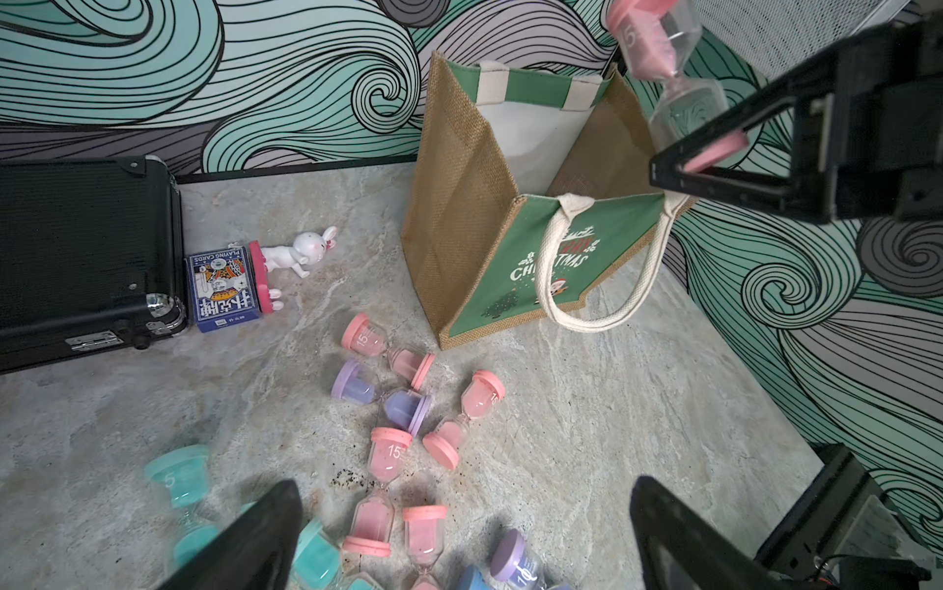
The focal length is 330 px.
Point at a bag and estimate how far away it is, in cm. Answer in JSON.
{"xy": [458, 221], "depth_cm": 32.2}
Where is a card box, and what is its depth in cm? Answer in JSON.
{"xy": [222, 286], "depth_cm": 37.5}
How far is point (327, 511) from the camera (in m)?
0.319
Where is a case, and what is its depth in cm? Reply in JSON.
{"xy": [75, 240], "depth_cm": 31.8}
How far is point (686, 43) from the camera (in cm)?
19.3
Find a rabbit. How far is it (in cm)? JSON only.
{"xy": [301, 249], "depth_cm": 40.7}
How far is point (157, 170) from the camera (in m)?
0.377
